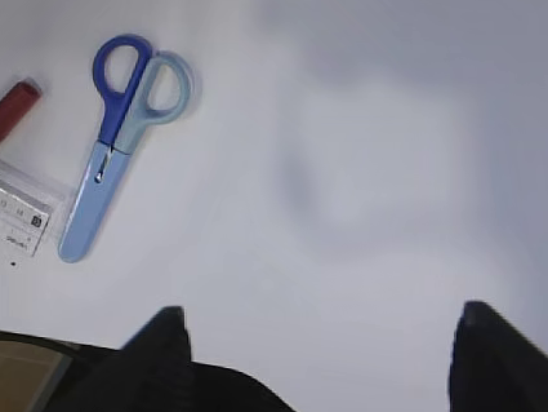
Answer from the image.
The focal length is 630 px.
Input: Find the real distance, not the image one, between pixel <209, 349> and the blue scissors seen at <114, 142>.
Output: They're about 11.9 centimetres apart.
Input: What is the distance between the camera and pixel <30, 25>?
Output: Somewhere near 33.5 centimetres.
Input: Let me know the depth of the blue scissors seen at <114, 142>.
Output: Roughly 32.7 centimetres.
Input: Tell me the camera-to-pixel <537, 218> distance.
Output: The camera is 29.4 centimetres from pixel <537, 218>.
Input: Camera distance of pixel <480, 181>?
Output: I'd estimate 29.7 centimetres.
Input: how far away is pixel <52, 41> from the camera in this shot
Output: The depth is 33.4 centimetres.
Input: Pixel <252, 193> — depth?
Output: Somewhere near 32.3 centimetres.
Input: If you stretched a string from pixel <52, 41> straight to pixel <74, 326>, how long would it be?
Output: I'd say 15.1 centimetres.
